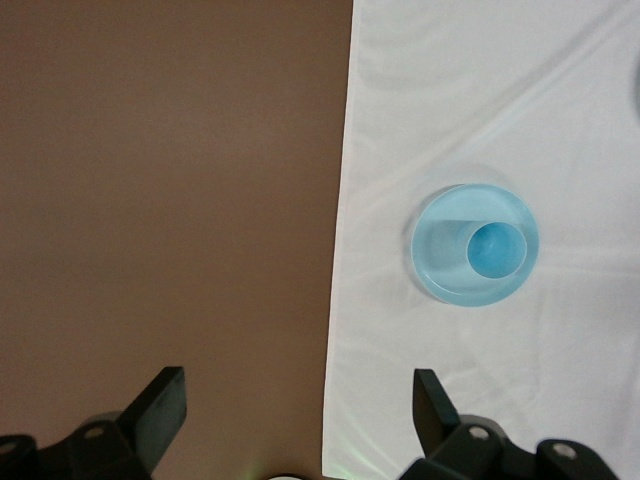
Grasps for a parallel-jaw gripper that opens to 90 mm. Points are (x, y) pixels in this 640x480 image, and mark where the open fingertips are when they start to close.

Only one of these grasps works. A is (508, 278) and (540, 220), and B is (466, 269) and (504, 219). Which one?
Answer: B

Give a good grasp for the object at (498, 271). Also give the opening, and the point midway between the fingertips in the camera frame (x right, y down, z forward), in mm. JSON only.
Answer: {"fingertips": [[472, 273], [504, 218]], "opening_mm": 90, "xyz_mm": [239, 2, 560]}

